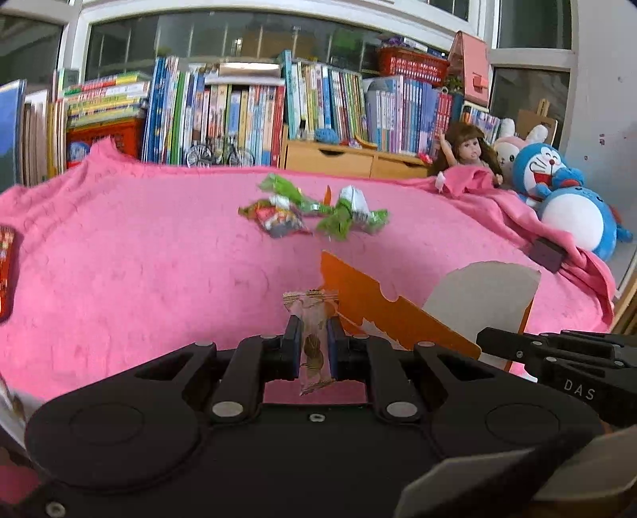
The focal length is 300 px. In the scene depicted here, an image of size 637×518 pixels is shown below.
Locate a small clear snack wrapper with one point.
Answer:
(313, 318)

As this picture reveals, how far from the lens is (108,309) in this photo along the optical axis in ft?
0.718

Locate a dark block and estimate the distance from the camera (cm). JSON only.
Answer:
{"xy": [550, 252], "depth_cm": 41.5}

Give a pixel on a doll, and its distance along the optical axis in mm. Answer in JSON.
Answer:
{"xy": [465, 154], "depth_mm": 694}

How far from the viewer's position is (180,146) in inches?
25.93

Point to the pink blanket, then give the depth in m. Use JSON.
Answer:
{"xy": [139, 258], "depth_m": 0.296}

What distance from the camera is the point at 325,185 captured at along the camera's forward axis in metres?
0.671

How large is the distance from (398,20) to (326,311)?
102.5 cm

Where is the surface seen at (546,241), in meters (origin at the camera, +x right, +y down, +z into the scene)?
(0.425, -0.020, 0.429)

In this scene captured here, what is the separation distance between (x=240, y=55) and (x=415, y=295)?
3.077 ft

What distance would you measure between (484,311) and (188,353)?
0.191 meters

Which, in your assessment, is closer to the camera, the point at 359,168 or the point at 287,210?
the point at 287,210

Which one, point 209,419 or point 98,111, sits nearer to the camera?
point 209,419

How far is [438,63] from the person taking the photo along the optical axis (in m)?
0.710

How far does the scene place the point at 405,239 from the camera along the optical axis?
45.1 cm

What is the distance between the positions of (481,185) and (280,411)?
2.534ft

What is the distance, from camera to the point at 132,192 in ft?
1.563

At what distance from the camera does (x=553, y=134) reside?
0.588 metres

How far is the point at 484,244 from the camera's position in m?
0.486

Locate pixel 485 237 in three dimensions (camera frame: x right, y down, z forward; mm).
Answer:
(332, -28, 519)

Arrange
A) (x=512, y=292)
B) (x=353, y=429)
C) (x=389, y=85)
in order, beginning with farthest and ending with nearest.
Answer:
(x=389, y=85)
(x=512, y=292)
(x=353, y=429)
